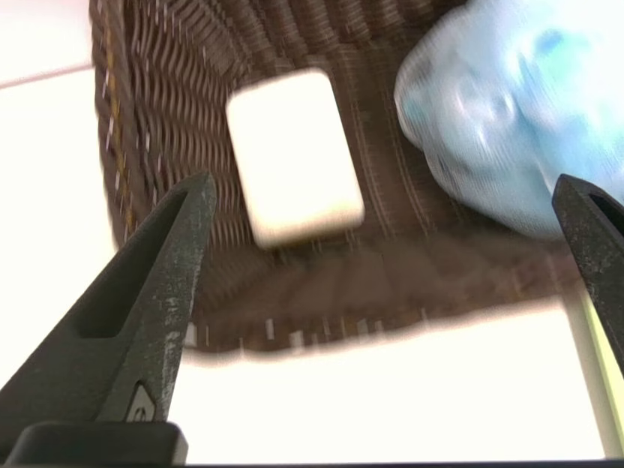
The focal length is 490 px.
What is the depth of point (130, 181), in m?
0.196
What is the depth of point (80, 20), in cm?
28.9
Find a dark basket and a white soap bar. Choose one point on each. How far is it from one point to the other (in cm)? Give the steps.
Dark basket: at (229, 8), depth ~ 26.6 cm
White soap bar: at (292, 156), depth ~ 28.0 cm
Difference in the image plane ~ 8.7 cm
Depth difference = 28.0 - 26.6 = 1.4 cm
Distance = sqrt(difference in the image plane**2 + depth difference**2) = sqrt(8.7**2 + 1.4**2) = 8.8 cm
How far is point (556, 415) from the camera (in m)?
0.256
